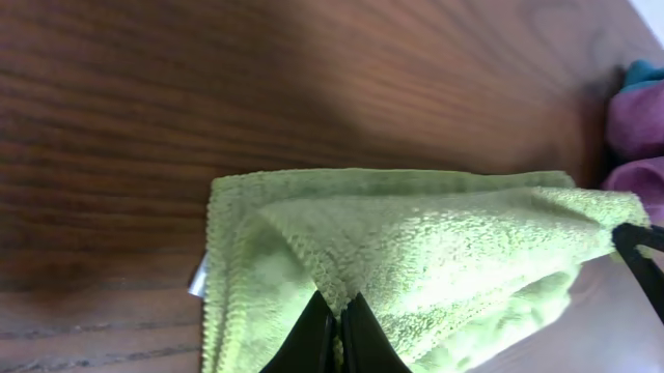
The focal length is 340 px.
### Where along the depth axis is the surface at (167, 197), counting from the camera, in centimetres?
around 11.0 cm

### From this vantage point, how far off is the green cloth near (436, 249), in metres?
around 0.138 m

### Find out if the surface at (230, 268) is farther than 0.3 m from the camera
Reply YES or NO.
NO

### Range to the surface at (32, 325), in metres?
around 0.091 m

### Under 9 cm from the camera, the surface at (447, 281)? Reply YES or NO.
NO

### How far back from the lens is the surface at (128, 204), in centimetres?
around 10.3 cm

